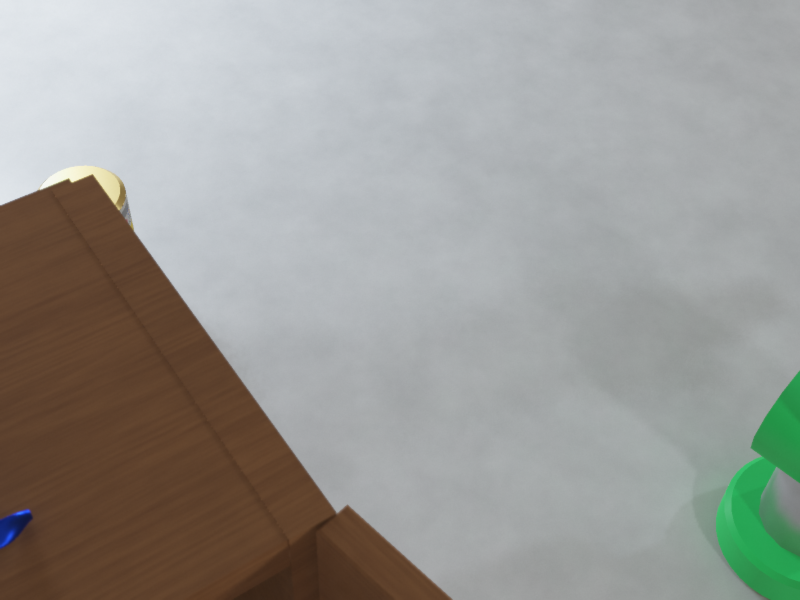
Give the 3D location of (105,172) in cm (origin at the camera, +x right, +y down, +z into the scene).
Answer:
(-24.5, -10.6, 95.4)

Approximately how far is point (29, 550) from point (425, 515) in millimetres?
545

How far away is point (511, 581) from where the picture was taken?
84.7 centimetres

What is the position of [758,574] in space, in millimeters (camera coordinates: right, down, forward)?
(259, 199, 829)

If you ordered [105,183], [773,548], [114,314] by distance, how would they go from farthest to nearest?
[105,183] → [773,548] → [114,314]

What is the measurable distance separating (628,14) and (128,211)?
0.646 m

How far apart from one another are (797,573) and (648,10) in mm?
716

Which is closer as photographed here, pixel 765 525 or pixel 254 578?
pixel 254 578

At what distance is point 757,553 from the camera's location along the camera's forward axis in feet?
2.721

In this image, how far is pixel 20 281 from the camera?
431 millimetres

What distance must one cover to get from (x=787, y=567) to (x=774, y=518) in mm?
36

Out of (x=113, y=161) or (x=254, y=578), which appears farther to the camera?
(x=113, y=161)

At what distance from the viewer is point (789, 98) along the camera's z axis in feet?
3.983

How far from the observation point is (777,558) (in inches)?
32.57

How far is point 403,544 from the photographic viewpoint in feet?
2.835

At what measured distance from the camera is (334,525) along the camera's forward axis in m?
0.369

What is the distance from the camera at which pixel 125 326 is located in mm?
419

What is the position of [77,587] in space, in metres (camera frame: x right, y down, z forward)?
(-0.099, 0.088, 0.353)

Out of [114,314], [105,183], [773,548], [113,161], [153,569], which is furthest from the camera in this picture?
[113,161]

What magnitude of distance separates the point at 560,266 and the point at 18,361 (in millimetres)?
704

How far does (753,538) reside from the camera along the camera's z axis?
0.837m

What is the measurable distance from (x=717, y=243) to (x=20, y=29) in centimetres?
77.1
